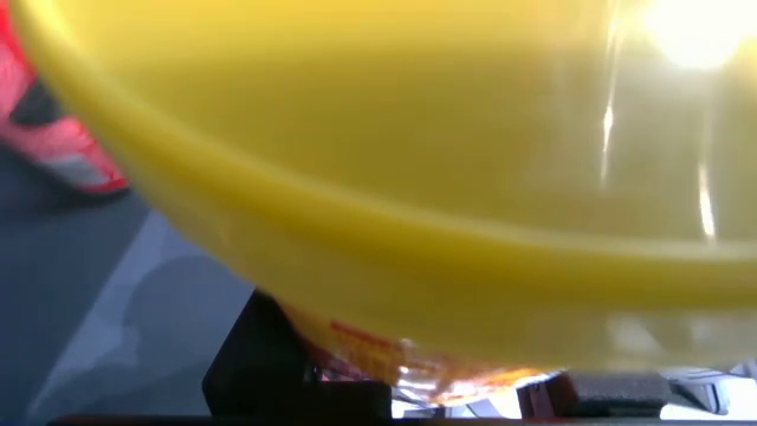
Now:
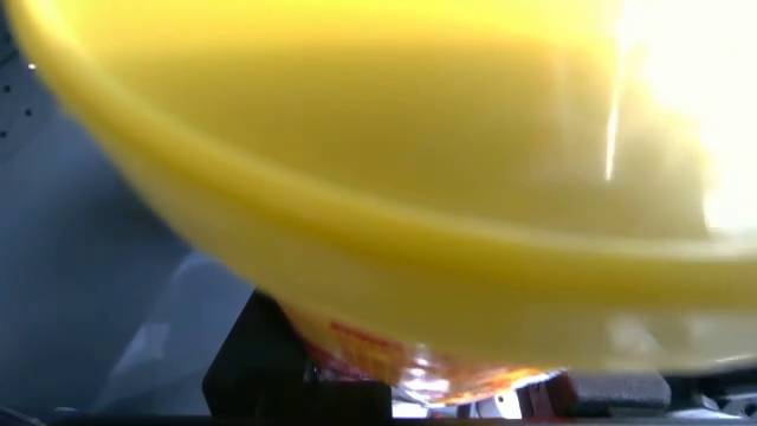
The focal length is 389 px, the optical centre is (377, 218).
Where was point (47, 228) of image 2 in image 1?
out of view
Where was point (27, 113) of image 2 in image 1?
out of view
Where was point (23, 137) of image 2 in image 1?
out of view
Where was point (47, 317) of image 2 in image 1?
out of view
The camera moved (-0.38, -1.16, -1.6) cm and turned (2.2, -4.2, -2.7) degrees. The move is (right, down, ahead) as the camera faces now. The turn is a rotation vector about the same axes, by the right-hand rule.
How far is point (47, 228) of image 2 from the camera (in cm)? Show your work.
Same point in image 1: out of view, so can't triangulate
Depth ≈ 27.0 cm
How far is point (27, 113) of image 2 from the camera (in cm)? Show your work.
Same point in image 1: out of view, so can't triangulate
Depth ≈ 30.0 cm
